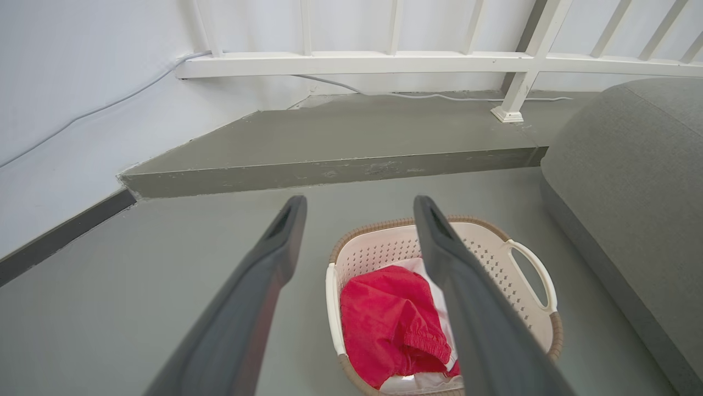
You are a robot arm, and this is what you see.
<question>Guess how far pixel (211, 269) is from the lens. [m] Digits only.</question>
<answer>0.500</answer>
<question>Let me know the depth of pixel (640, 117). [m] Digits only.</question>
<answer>0.388</answer>
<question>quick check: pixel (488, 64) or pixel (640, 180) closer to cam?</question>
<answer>pixel (640, 180)</answer>
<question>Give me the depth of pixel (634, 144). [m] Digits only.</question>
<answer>0.389</answer>
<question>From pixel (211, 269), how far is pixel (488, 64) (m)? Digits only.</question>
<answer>0.770</answer>
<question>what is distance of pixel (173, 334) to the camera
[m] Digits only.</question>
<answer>0.420</answer>
